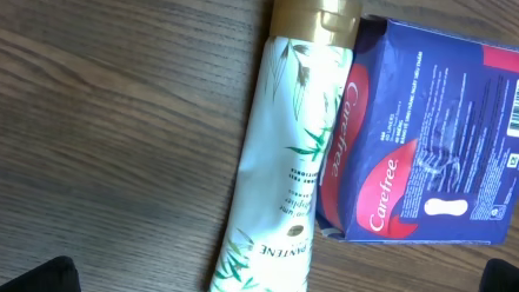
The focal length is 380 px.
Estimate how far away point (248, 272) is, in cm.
22.4
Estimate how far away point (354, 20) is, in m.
0.193
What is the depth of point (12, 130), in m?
0.209
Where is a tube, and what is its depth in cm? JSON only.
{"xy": [260, 280], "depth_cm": 22.8}
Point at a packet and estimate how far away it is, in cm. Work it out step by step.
Position in the image: (425, 168)
Edge pixels: (409, 242), (454, 35)
Size in pixels = sqrt((454 - 409)^2 + (242 - 35)^2) = 212 px
Physical size: about 11.8 cm
Distance = focal length * physical size / size in pixels = 380 * 11.8 / 212 = 21.2 cm
